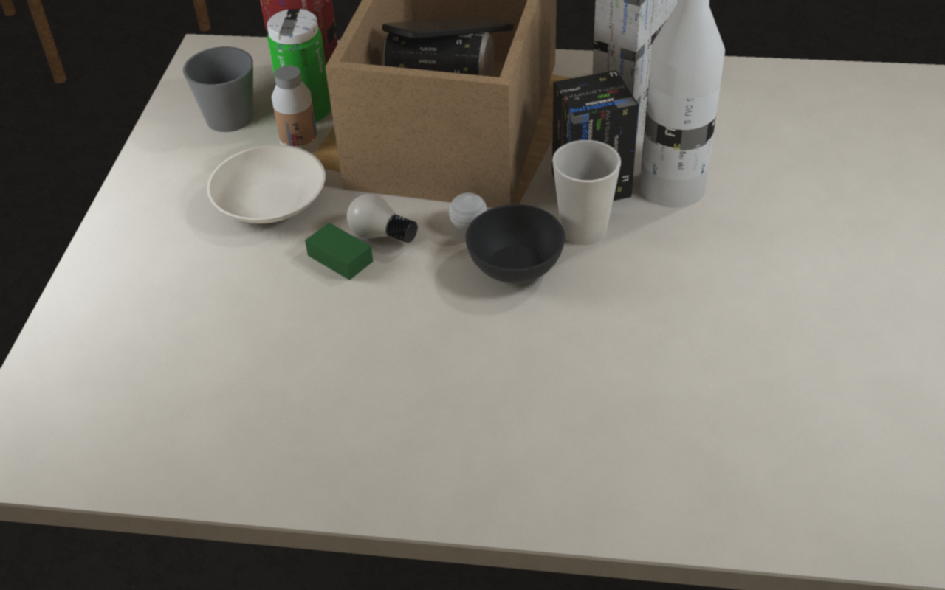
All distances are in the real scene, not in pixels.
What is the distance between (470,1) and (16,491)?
0.808m

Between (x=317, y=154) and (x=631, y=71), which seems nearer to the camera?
(x=631, y=71)

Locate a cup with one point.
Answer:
(584,196)

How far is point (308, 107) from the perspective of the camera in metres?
1.370

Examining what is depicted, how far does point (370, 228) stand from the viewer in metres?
1.264

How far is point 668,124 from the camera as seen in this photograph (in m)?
1.237

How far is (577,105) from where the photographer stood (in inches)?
48.83

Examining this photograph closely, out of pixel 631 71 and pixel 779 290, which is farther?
pixel 631 71

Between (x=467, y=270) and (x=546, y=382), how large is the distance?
0.592 ft

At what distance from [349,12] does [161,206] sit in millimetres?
1719

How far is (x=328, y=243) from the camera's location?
1256 mm

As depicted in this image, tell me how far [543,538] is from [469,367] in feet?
0.693

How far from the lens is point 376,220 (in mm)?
1260

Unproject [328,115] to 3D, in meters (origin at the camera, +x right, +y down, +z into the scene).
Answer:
(-0.182, -0.228, 1.463)

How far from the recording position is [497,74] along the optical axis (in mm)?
1509

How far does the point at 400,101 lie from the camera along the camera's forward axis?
4.090 ft

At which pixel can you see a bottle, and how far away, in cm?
(294, 110), 135.8 cm

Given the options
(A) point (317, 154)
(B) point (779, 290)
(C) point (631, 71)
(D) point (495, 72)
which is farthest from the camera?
(D) point (495, 72)

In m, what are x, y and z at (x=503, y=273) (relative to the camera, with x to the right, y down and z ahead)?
(0.032, -0.022, 1.192)
